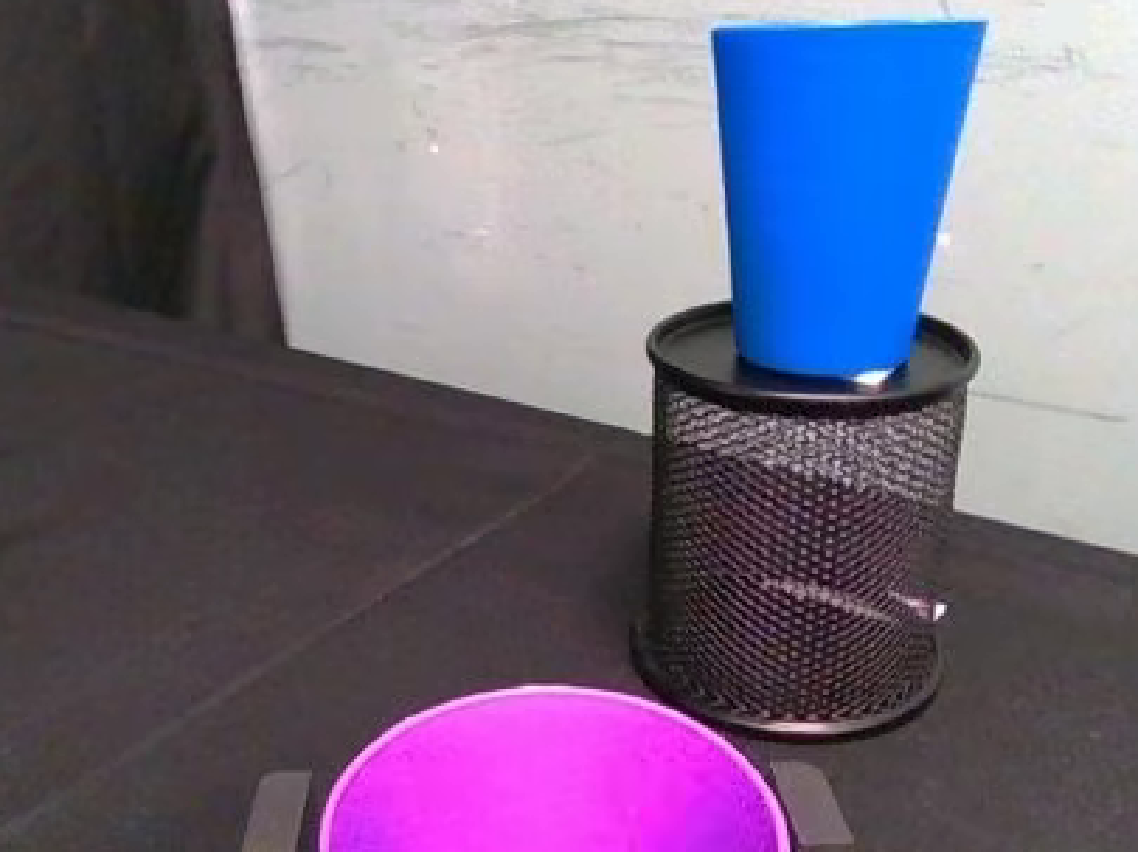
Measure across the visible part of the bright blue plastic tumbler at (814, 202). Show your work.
True span ≈ 5.0 cm
Edges: (726, 202), (945, 202)
Span in pixels = 945 − 726 = 219 px
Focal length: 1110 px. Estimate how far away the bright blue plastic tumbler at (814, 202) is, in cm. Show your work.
Depth = focal length × true span ÷ span in pixels = 1110 × 5.0 ÷ 219 = 25.3 cm
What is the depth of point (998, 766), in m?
0.281
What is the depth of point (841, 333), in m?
0.269
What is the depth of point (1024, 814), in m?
0.265
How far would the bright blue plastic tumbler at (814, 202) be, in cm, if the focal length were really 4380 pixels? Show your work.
Depth = focal length × true span ÷ span in pixels = 4380 × 5.0 ÷ 219 = 100.0 cm
